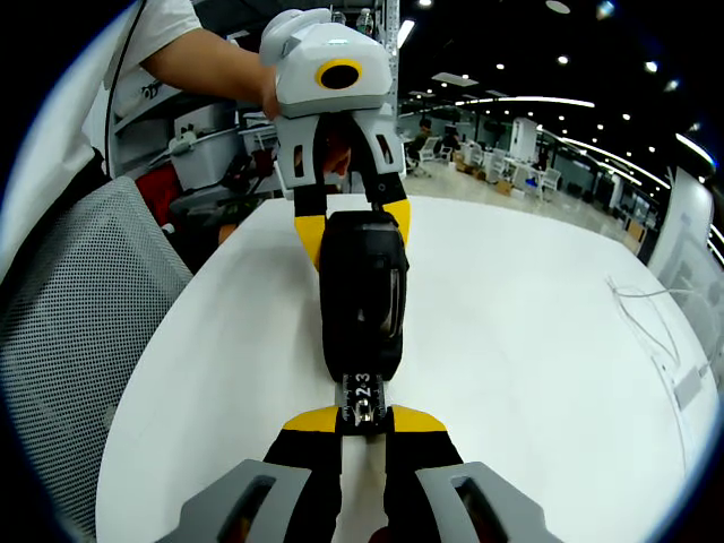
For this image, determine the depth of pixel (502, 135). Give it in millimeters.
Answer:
3741 mm
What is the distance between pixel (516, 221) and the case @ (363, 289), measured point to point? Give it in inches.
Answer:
17.4 in
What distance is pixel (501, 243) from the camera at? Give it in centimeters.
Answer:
30.5 cm
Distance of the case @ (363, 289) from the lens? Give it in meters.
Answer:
0.113 m
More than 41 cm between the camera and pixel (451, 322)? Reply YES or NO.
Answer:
NO
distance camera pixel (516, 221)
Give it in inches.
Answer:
15.8 in
